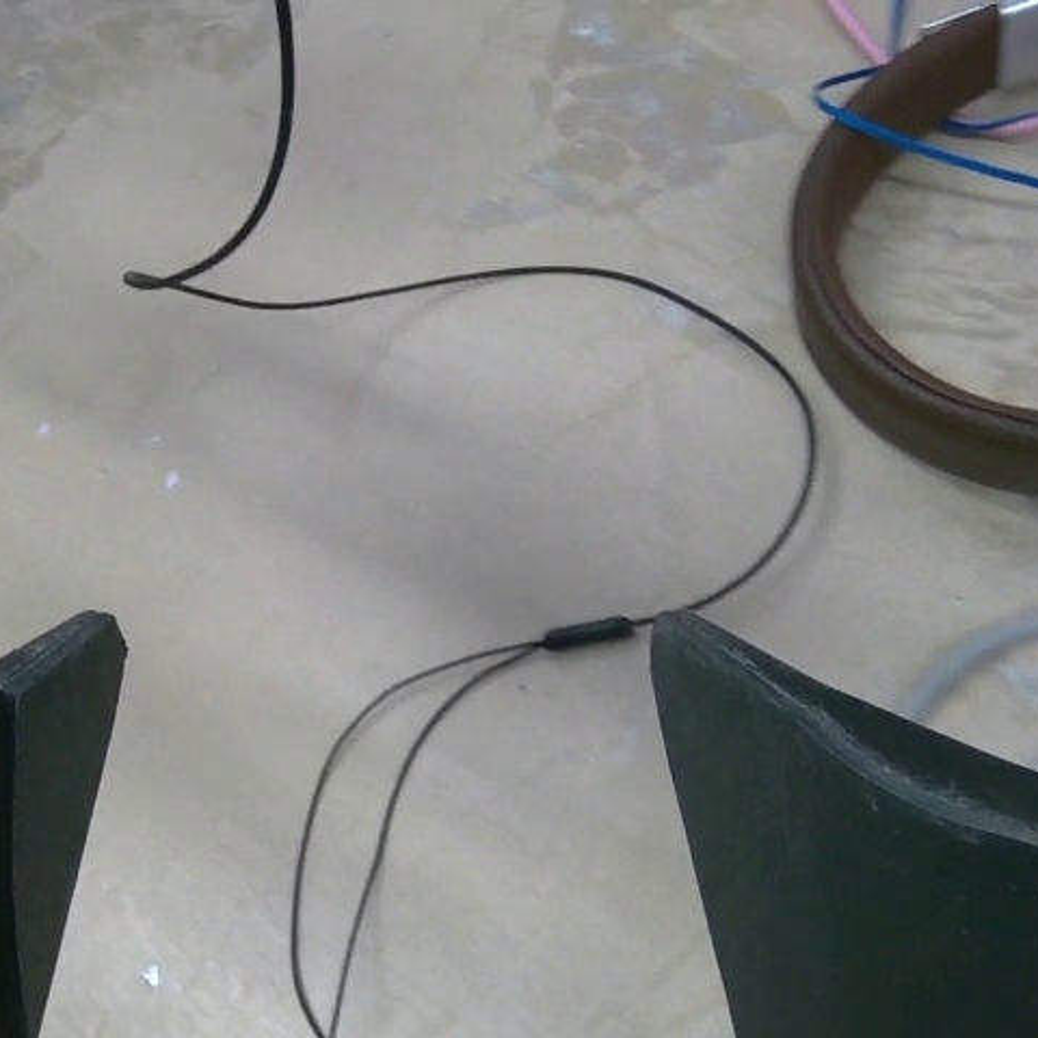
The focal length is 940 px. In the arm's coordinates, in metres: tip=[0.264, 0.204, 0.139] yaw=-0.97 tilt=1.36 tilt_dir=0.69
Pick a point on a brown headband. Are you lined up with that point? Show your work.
Brown headband: at (1015, 448)
Going straight down, the gripper lands at: (553, 778)
Error right in the picture: about 0.123 m
Error up in the picture: about 0.065 m
Picture right, in the arm's axes = (cos(yaw), sin(yaw)) = (cos(-0.97), sin(-0.97)) = (0.565, -0.825)
Picture up, in the arm's axes = (-sin(yaw), cos(yaw)) = (0.825, 0.565)
Move = error right * picture right + error up * picture up = 0.123 * (0.565, -0.825) + 0.065 * (0.825, 0.565) = (0.123, -0.065) m
Target = tip + move = (0.264, 0.204) + (0.123, -0.065) = (0.387, 0.139) m
Length of the move = sqrt(0.123^2 + (-0.065)^2) = 0.139 m
Lined up (within 0.02 m)? 0.139 >= 0.02, so no
